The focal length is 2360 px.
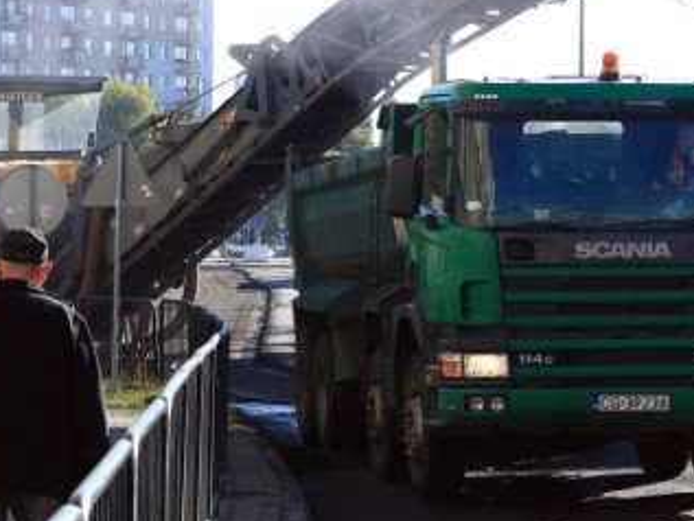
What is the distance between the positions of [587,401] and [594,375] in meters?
0.16

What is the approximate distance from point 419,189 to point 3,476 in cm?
726

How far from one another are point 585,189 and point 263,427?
7.78 meters

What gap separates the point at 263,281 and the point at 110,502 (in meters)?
62.0

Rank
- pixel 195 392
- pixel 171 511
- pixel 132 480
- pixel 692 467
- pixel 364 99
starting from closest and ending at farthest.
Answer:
pixel 132 480
pixel 171 511
pixel 195 392
pixel 692 467
pixel 364 99

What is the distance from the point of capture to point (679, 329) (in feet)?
46.9

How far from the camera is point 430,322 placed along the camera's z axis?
1430 centimetres

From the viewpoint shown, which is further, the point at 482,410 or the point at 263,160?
the point at 263,160

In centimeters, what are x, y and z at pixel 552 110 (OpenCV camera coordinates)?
(124, -91, 1429)

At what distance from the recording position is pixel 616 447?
19113 millimetres

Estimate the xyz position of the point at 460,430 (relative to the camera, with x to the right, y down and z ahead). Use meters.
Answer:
(0.69, 1.03, 14.27)

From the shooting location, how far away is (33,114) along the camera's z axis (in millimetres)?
36737

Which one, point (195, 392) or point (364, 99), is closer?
point (195, 392)

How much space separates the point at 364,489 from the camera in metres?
16.0

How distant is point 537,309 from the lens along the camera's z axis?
14048 mm

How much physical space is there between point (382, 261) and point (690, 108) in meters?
2.82

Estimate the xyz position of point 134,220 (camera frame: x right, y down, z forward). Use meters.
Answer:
(-2.51, -0.48, 27.88)

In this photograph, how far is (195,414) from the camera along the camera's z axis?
10283mm

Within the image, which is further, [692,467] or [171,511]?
[692,467]

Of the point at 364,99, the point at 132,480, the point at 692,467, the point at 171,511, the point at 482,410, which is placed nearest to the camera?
the point at 132,480

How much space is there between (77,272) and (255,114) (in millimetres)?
4650

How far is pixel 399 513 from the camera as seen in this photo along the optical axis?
14485 millimetres

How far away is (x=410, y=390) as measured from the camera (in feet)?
49.0
